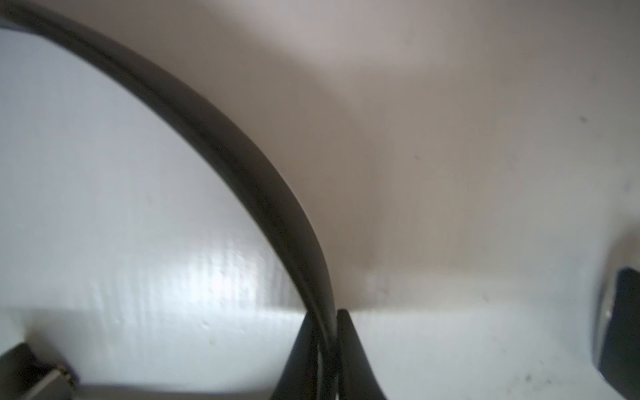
the surface at 303,161 distance from the surface at 353,167 ... 0.8in
farther-by the surface at 418,335 vs the surface at 159,254 ... 1.1in
the surface at 303,161 depth estimate ... 3.7in
distance from camera to the surface at 140,246 ... 3.5in
real distance the surface at 474,181 to the surface at 159,254 ... 5.4in
the surface at 353,167 depth ... 3.7in
